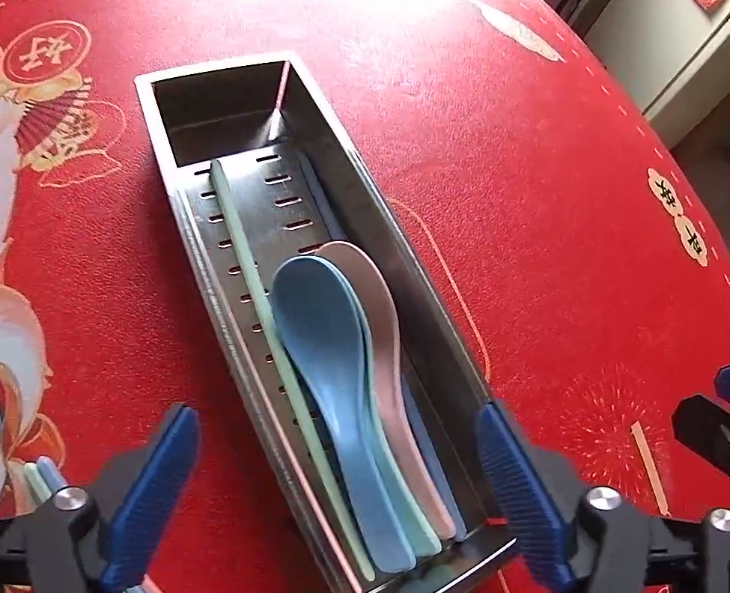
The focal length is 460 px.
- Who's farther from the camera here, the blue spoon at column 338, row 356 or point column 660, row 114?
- point column 660, row 114
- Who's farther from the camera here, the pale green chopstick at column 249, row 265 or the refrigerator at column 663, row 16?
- the refrigerator
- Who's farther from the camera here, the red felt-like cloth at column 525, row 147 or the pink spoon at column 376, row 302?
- the red felt-like cloth
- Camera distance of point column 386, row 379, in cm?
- 19.9 cm from the camera.
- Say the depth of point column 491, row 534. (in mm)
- 184 mm from the camera.
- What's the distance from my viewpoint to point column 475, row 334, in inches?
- It's about 9.8 in away.
